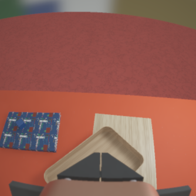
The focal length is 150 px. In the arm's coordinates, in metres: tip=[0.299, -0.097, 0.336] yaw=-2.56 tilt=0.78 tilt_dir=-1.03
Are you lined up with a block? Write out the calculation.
Block: at (20, 124)
Where the gripper would land, going straight down: (95, 192)
Offset right in the picture ≈ -0.262 m
Offset up in the picture ≈ 0.188 m
Picture right, in the arm's axes = (cos(yaw), sin(yaw)) = (cos(-2.56), sin(-2.56)) = (-0.836, -0.549)
Picture up, in the arm's axes = (-sin(yaw), cos(yaw)) = (0.549, -0.836)
Move = offset right × picture right + offset up × picture up = -0.262 × (-0.836, -0.549) + 0.188 × (0.549, -0.836) = (0.322, -0.013) m
Target = tip + move = (0.299, -0.097) + (0.322, -0.013) = (0.621, -0.110) m
Distance to move = √(0.322² + (-0.013)²) = 0.322 m
Lined up (within 0.02 m)? 0.322 ≥ 0.02, so no
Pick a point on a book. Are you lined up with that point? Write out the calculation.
Book: at (33, 134)
Where the gripper would land, going straight down: (95, 192)
Offset right in the picture ≈ -0.217 m
Offset up in the picture ≈ 0.168 m
Picture right, in the arm's axes = (cos(yaw), sin(yaw)) = (cos(-2.56), sin(-2.56)) = (-0.836, -0.549)
Picture up, in the arm's axes = (-sin(yaw), cos(yaw)) = (0.549, -0.836)
Move = offset right × picture right + offset up × picture up = -0.217 × (-0.836, -0.549) + 0.168 × (0.549, -0.836) = (0.274, -0.021) m
Target = tip + move = (0.299, -0.097) + (0.274, -0.021) = (0.573, -0.118) m
Distance to move = √(0.274² + (-0.021)²) = 0.275 m
Lined up (within 0.02 m)? 0.275 ≥ 0.02, so no
